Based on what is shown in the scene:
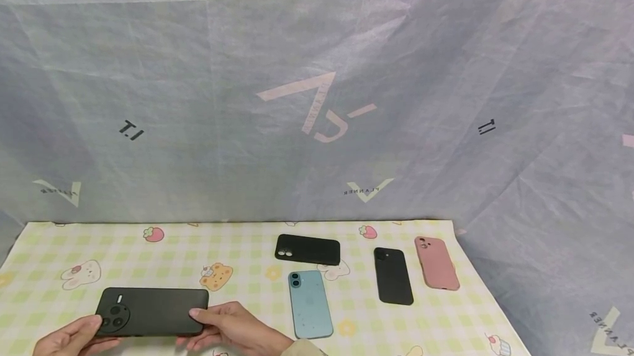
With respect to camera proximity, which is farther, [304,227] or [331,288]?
[304,227]

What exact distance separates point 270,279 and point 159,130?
385 mm

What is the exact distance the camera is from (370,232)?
0.749 m

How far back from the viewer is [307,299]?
0.579 m

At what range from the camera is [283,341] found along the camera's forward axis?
0.432 m

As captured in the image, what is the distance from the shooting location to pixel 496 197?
2.187 ft

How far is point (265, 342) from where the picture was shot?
42.6 centimetres

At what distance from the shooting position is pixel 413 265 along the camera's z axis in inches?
26.77

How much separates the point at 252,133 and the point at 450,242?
58.2 cm

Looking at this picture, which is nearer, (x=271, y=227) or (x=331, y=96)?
(x=331, y=96)

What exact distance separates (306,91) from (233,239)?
1.400ft

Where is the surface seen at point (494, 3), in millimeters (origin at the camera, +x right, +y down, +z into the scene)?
(241, -265, 419)

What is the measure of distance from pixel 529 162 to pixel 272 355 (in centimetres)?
59.9

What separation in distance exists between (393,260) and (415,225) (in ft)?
0.502

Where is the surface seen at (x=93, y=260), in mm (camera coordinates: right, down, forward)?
(-469, 192, 592)

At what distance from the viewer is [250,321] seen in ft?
1.459

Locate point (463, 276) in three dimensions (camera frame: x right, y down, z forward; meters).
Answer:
(0.332, 0.249, 0.675)

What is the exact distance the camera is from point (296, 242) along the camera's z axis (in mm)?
687

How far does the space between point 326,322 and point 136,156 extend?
0.472 meters

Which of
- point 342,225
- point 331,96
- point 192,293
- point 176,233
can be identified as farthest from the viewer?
point 342,225

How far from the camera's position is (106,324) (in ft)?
1.403

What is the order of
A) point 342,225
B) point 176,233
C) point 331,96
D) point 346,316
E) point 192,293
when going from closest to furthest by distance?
1. point 331,96
2. point 192,293
3. point 346,316
4. point 176,233
5. point 342,225

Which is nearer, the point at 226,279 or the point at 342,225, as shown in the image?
the point at 226,279
